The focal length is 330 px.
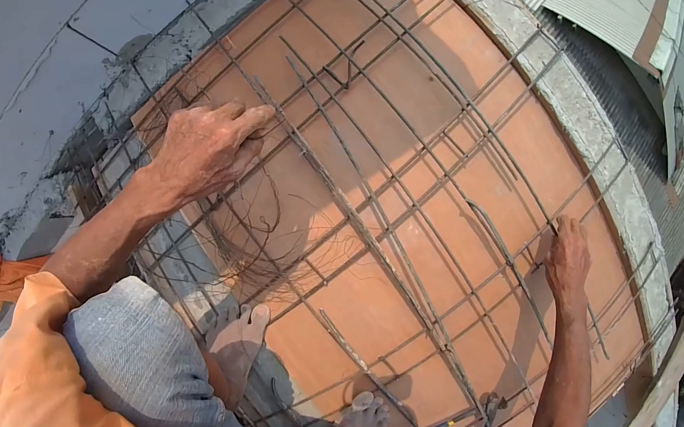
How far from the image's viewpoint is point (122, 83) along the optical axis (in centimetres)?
55.0

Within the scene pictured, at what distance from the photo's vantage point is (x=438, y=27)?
510mm

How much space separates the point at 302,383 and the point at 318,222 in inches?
11.75

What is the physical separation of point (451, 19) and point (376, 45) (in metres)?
0.167

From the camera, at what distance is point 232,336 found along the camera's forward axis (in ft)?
1.671

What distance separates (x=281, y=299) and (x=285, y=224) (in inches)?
4.98

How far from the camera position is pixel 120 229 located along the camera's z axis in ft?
0.828

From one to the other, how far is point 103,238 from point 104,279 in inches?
1.79

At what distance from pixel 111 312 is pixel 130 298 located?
1.9 centimetres

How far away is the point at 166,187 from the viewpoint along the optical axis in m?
0.263

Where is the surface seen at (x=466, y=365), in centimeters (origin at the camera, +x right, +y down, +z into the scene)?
(22.5, 26.5, 50.6)

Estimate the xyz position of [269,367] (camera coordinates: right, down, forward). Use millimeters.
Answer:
(-120, 284, 546)

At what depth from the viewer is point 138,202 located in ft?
0.842

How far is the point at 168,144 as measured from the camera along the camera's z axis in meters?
0.273

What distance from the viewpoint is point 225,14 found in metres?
0.540

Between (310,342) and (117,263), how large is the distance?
35.7 cm

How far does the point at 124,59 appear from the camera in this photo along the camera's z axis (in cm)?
52.4

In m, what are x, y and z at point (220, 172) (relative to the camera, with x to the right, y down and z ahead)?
(-0.110, -0.036, 0.285)

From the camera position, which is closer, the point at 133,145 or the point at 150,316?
the point at 150,316

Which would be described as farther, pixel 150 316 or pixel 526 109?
pixel 526 109
